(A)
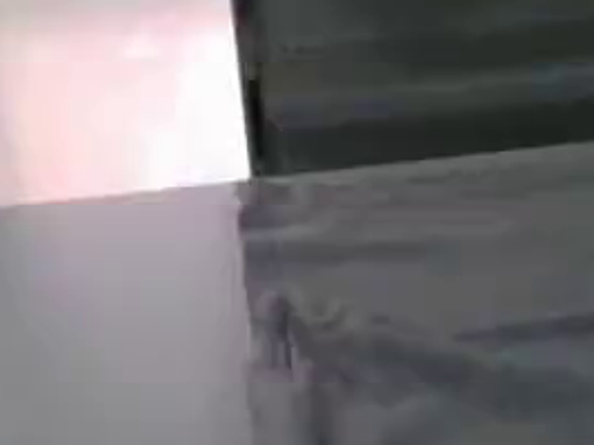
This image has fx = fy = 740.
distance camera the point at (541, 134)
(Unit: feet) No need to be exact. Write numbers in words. Five feet.
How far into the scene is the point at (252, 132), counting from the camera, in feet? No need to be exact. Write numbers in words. Three feet.
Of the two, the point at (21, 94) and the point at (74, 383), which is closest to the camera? The point at (74, 383).
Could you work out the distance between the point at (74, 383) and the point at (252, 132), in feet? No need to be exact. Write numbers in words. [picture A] Two feet.
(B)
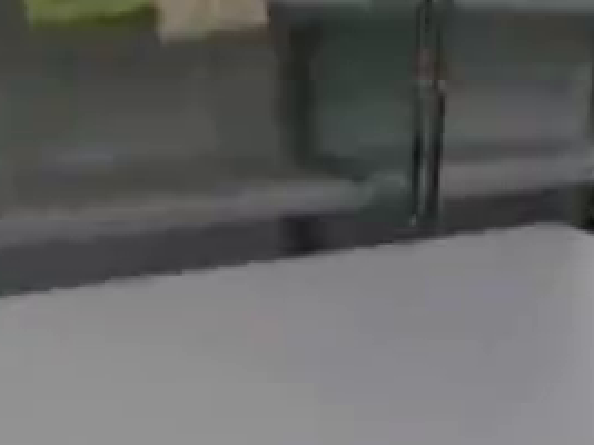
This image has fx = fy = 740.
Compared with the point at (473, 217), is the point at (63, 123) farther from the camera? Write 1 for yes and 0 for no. 0
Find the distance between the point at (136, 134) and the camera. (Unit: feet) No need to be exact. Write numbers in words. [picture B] Five feet.
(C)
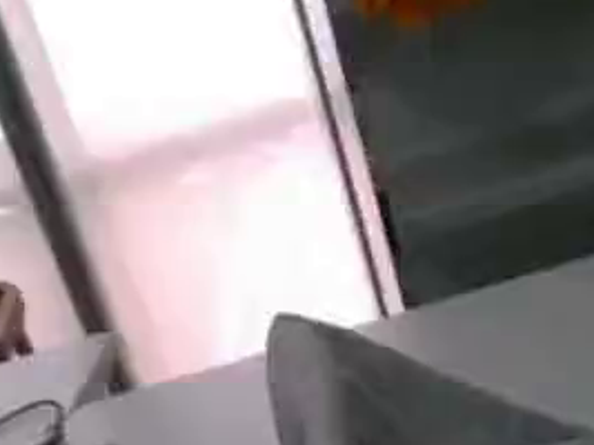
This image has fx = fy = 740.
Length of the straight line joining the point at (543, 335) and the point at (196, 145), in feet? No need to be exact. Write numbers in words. Four feet.
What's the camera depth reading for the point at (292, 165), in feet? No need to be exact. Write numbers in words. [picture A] Five feet.
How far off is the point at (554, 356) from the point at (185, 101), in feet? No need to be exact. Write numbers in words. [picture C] Four feet.
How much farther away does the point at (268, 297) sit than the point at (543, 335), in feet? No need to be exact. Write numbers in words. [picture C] Four feet.
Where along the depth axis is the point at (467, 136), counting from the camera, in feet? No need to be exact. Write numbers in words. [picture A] Five feet.
